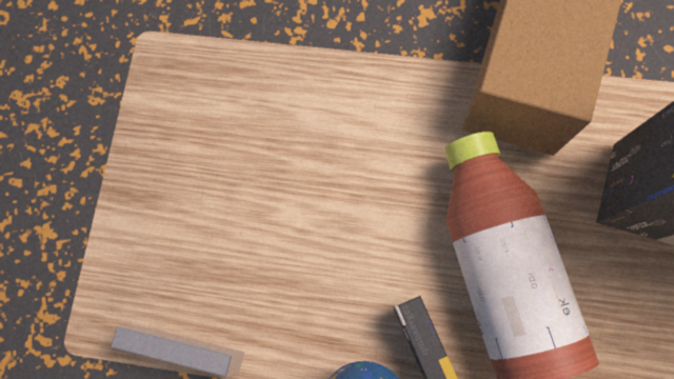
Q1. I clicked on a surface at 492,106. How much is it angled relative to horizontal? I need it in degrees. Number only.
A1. 90

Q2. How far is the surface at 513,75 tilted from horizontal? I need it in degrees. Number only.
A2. 0

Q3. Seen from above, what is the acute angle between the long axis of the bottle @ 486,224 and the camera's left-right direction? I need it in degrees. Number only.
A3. 75

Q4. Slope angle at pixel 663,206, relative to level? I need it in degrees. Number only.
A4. 90

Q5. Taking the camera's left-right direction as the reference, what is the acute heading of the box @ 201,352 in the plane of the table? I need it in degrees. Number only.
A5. 13

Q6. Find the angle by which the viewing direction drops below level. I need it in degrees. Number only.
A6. 76

